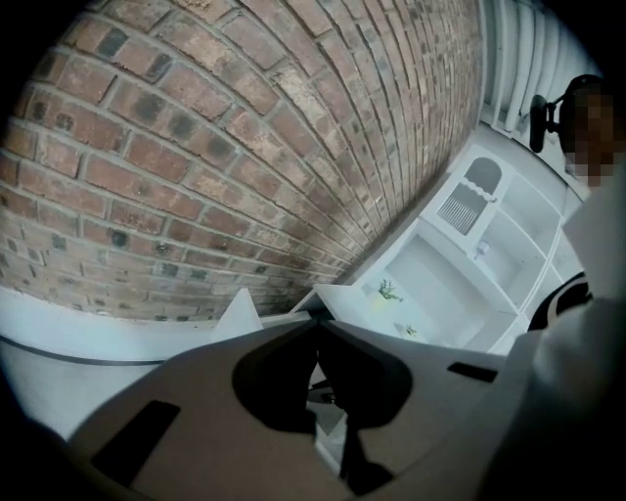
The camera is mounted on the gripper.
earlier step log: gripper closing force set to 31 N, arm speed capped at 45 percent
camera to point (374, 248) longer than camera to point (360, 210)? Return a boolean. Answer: True
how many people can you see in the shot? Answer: One person is visible, at the right edge.
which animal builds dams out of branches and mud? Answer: The beaver
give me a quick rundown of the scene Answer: The view is a tilted fisheye shot with a red-brown brick wall filling much of the upper left. White shelving with a bit of greenery stands to the right, and a person with a blurred face and something dark on their head is at the right edge. Pale gripper parts with dark pads fill the bottom.
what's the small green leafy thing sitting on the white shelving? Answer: It looks like a small green plant or sprig.
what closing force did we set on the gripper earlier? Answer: The gripper closing force was set to 31 N.
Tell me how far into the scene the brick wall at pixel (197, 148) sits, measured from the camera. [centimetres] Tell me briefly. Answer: Approximately 17.2 centimetres.
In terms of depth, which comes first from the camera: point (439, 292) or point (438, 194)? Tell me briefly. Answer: The closer one is point (438, 194).
